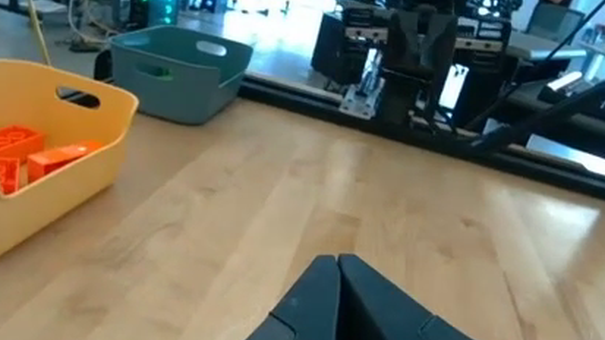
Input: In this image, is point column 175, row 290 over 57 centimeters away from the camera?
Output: No
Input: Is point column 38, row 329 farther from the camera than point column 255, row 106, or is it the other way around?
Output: Point column 255, row 106
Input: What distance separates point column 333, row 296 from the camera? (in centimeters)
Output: 8 centimeters
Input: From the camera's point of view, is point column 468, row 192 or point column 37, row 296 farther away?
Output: Point column 468, row 192
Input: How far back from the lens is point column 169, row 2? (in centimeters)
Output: 476 centimeters
